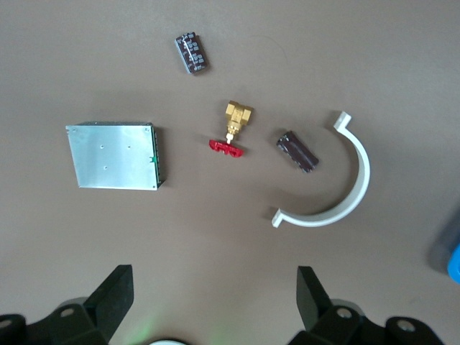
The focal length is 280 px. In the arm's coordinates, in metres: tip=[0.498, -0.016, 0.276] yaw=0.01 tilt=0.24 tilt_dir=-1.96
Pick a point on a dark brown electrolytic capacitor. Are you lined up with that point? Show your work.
Dark brown electrolytic capacitor: pixel (288, 143)
Where the gripper would land: (242, 159)
Offset right in the picture ≈ 0.067 m
Offset up in the picture ≈ 0.029 m
Picture right, in the arm's axes = (cos(yaw), sin(yaw)) = (cos(0.01), sin(0.01)) = (1.000, 0.010)
Picture up, in the arm's axes = (-sin(yaw), cos(yaw)) = (-0.010, 1.000)
Move = offset right · picture right + offset up · picture up = 0.067 · (1.000, 0.010) + 0.029 · (-0.010, 1.000) = (0.067, 0.030) m
New position = tip + move = (0.498, -0.016) + (0.067, 0.030) = (0.565, 0.014) m
Distance to move = √(0.067² + 0.030²) = 0.073 m
Lined up (within 0.02 m)? 0.073 ≥ 0.02, so no
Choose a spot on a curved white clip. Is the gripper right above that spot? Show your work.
Curved white clip: pixel (328, 217)
Where the gripper would land: (242, 159)
Offset right in the picture ≈ 0.133 m
Offset up in the picture ≈ -0.087 m
Picture right, in the arm's axes = (cos(yaw), sin(yaw)) = (cos(0.01), sin(0.01)) = (1.000, 0.010)
Picture up, in the arm's axes = (-sin(yaw), cos(yaw)) = (-0.010, 1.000)
Move = offset right · picture right + offset up · picture up = 0.133 · (1.000, 0.010) + (-0.087) · (-0.010, 1.000) = (0.134, -0.086) m
New position = tip + move = (0.498, -0.016) + (0.134, -0.086) = (0.632, -0.102) m
Distance to move = √(0.134² + (-0.086)²) = 0.159 m
Lined up (within 0.02 m)? 0.159 ≥ 0.02, so no
